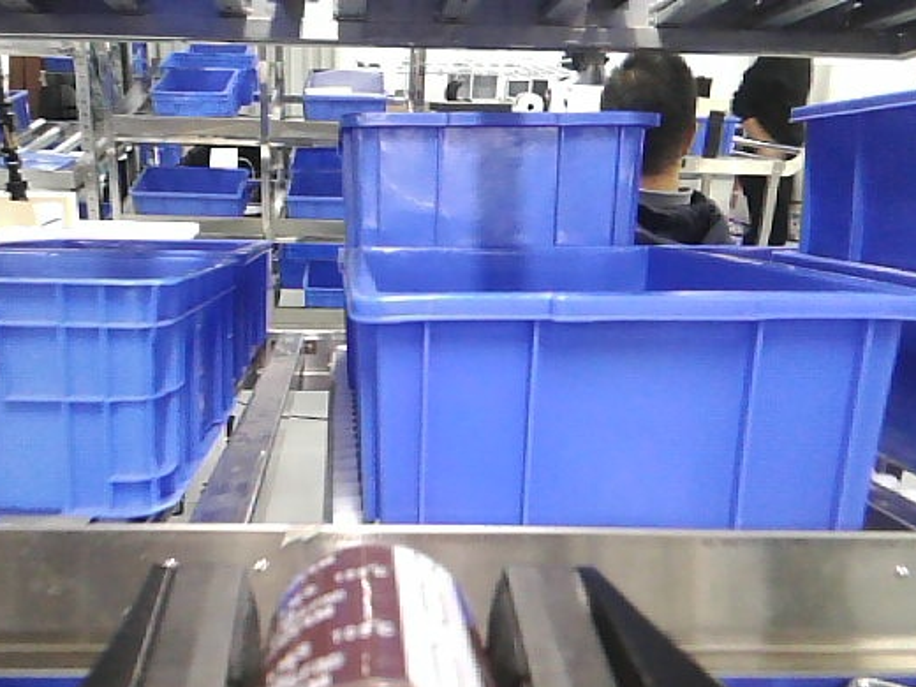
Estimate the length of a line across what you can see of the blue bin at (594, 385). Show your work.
Physical span ≈ 33.9 cm
Endpoints: (354, 381), (886, 392)
Span in the image = √((886 - 354)² + (392 - 381)²) = 532 px
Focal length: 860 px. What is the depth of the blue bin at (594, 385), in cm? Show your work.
Distance = focal length × physical span / span in the image = 860 × 33.9 / 532 = 54.8 cm
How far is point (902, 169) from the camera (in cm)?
81.0
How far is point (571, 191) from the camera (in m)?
0.964
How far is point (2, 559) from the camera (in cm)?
54.5
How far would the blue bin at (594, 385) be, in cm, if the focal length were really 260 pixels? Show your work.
Distance = focal length × physical span / span in the image = 260 × 33.9 / 532 = 16.6 cm
